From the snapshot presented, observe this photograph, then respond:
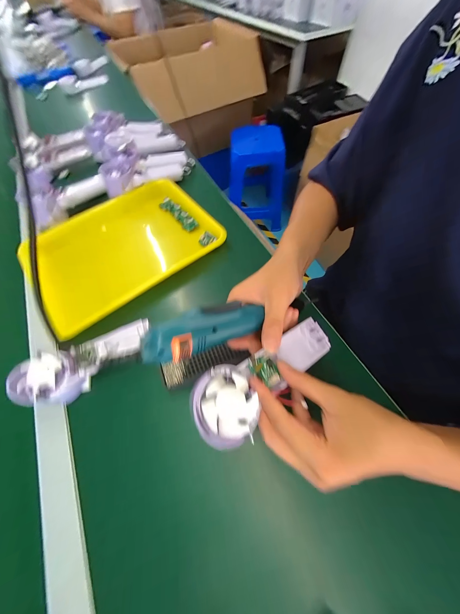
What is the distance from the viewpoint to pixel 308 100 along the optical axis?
1104 mm

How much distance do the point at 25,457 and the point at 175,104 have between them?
1.781 m

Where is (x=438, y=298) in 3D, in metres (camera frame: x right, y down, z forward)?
(0.240, -0.010, 0.241)

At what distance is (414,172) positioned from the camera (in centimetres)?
21.4

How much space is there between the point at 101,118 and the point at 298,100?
1.048 m

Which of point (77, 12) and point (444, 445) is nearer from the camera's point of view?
point (444, 445)

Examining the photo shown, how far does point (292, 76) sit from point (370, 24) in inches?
16.23

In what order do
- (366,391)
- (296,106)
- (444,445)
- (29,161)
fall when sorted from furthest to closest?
(296,106) → (29,161) → (366,391) → (444,445)

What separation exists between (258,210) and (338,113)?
568 mm

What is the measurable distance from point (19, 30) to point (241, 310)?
1895 mm

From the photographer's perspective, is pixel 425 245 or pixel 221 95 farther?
pixel 221 95

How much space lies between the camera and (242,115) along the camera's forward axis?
120.4cm

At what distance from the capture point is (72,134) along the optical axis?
1.903ft

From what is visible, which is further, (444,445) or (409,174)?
(409,174)

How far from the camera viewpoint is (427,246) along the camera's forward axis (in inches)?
9.30

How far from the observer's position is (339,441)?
6.42 inches

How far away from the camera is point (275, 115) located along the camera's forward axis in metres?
1.126

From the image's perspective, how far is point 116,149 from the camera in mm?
480

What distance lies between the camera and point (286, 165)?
3.922 feet

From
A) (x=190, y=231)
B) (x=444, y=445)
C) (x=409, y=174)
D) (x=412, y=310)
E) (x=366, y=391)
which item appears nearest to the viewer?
(x=444, y=445)

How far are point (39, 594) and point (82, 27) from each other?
2.265 meters

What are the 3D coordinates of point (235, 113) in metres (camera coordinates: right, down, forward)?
(0.029, -1.071, 1.160)

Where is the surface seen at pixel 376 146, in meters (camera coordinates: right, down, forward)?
(0.156, -0.171, 0.223)
